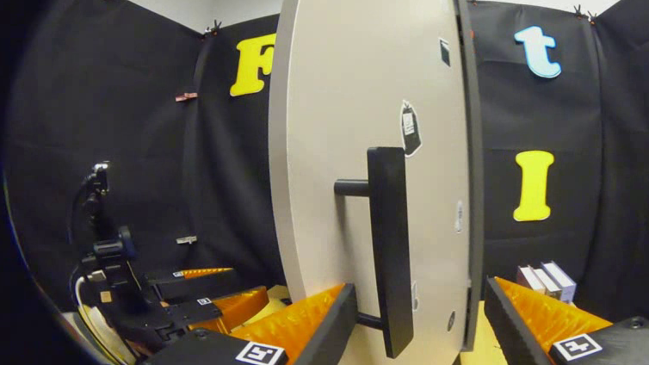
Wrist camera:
Query: Please report the distance between the lens and the point at column 596, row 118.
A: 68.3 centimeters
B: 143.6 centimeters
C: 302.2 centimeters
D: 635.9 centimeters
Result: A
Query: How far does the camera sit from the point at column 325, row 220?
A: 7.5 centimeters
B: 16.5 centimeters
Result: B
Query: Which is more close to camera, the point at column 435, row 140 or the point at column 206, row 78?
A: the point at column 435, row 140
B: the point at column 206, row 78
Result: A
Query: Need the closer of the point at column 240, row 43 and the point at column 282, row 82 to the camera.
A: the point at column 240, row 43
B: the point at column 282, row 82
Result: B
